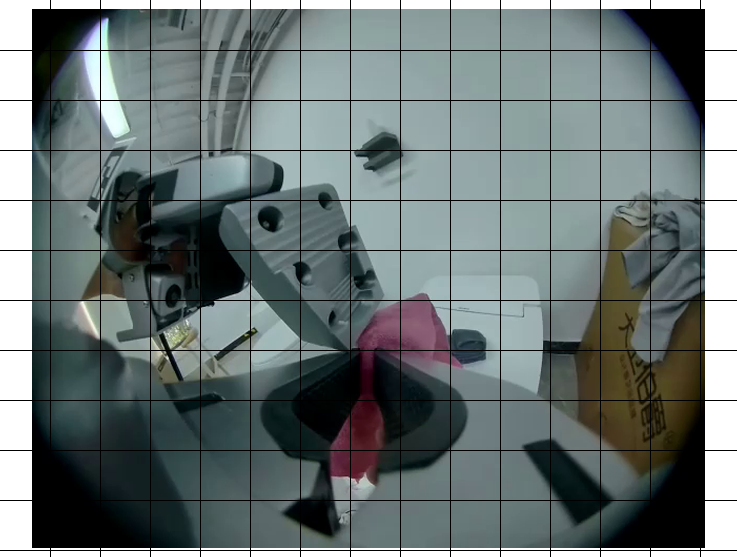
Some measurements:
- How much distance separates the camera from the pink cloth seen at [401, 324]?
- 0.115 metres
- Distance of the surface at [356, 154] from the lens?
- 0.566 metres
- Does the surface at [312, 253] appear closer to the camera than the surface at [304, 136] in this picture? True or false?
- true
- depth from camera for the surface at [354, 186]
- 0.755 metres
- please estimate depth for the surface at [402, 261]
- 0.808 metres
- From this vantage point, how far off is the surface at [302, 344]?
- 0.680 metres
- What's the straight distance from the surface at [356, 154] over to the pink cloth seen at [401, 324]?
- 0.708 metres
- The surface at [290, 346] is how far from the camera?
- 0.646 metres
